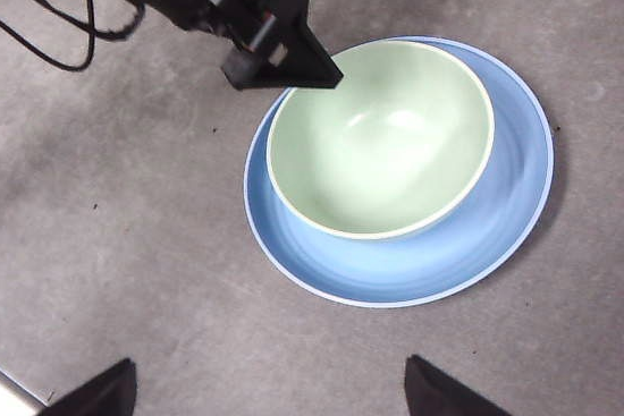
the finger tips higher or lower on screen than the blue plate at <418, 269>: Lower
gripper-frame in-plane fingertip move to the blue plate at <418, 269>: Right 9.5 cm / down 5.8 cm
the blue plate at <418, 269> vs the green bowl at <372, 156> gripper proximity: The blue plate
